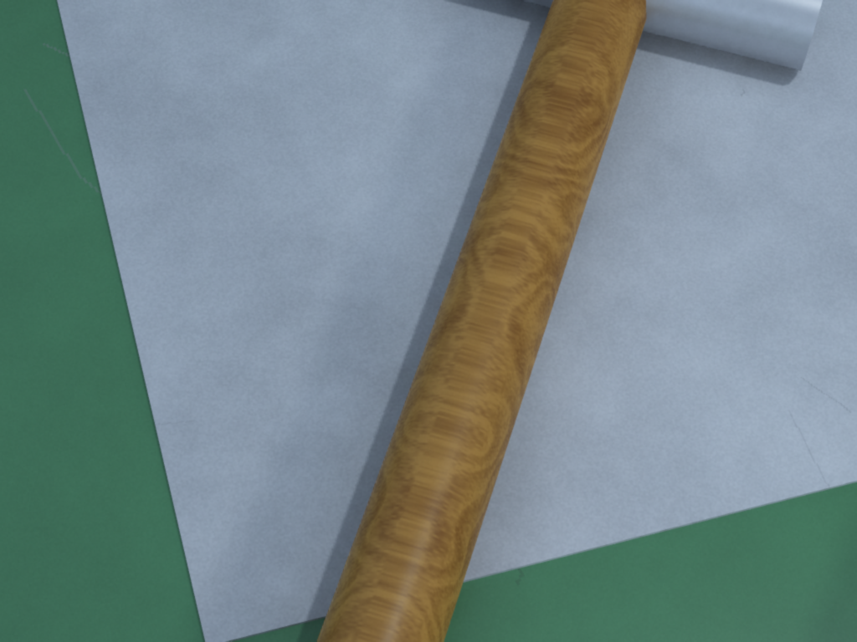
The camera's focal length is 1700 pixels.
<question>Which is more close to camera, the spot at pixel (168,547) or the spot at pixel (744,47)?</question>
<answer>spot at pixel (168,547)</answer>
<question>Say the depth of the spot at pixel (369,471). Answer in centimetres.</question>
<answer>38.9</answer>
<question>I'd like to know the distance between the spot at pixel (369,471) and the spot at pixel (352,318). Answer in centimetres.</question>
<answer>4.1</answer>
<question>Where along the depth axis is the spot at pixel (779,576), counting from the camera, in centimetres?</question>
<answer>37.9</answer>
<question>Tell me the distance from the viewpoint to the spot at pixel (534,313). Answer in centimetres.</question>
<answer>38.8</answer>
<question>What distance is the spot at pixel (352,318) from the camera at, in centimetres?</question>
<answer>41.1</answer>
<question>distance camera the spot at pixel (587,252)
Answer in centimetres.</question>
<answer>42.4</answer>
